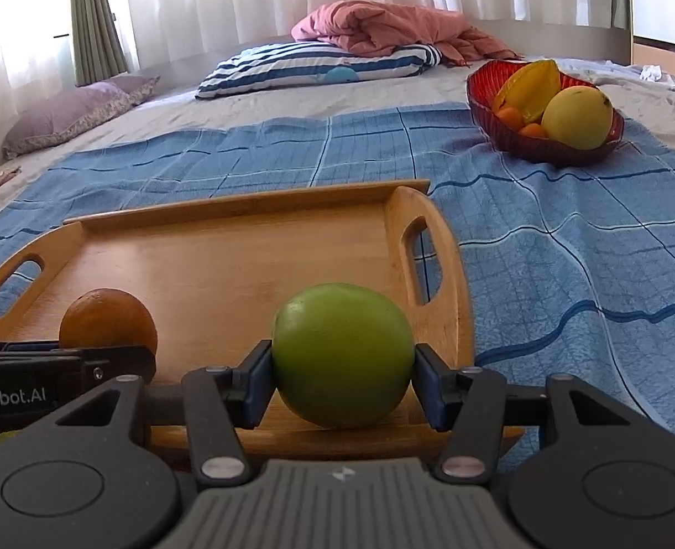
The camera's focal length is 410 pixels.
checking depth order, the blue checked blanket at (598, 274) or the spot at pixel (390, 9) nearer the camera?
The blue checked blanket at (598, 274).
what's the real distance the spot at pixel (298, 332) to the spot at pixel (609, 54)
1.933 m.
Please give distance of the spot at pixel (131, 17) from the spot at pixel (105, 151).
1.252 m.
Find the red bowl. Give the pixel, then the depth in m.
(542, 145), 0.405 m
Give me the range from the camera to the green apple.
0.123 m.
